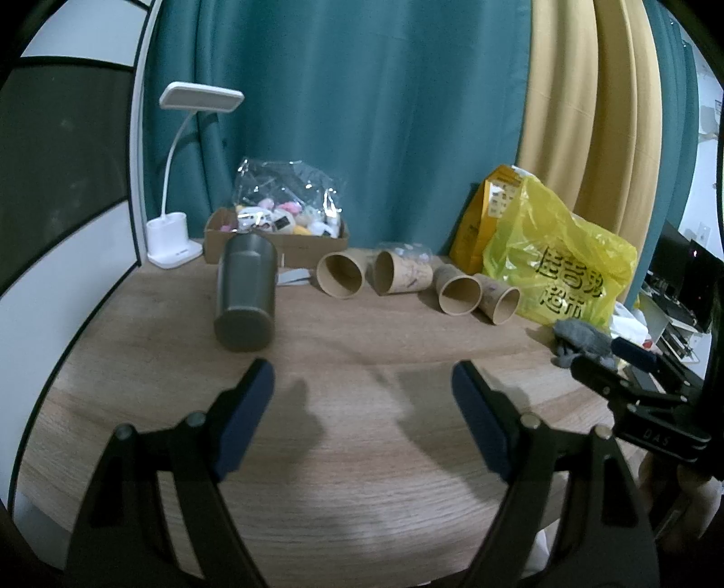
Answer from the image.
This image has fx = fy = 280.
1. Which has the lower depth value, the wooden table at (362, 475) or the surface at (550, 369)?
Should be the wooden table at (362, 475).
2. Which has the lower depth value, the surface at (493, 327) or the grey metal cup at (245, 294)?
Should be the grey metal cup at (245, 294).
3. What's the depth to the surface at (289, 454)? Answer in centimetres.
The camera is 20.3 centimetres from the surface at (289, 454).
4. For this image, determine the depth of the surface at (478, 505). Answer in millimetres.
Approximately 174 millimetres.
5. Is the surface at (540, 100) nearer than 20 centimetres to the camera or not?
no
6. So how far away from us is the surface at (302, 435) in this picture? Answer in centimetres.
Roughly 22.3 centimetres.
